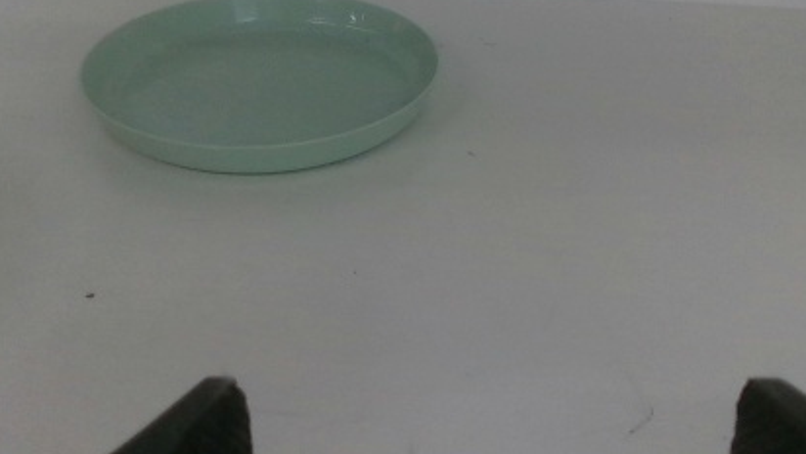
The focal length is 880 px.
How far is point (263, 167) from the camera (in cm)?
40.9
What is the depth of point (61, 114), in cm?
45.3
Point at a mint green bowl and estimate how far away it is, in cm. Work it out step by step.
Pixel: (247, 83)
Opposite edges: (83, 83), (429, 83)
Span in pixels = 429 − 83 = 346 px
True span ≈ 17.6 cm
Depth = focal length × true span / span in pixels = 880 × 17.6 / 346 = 44.8 cm
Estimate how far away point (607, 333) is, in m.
0.34
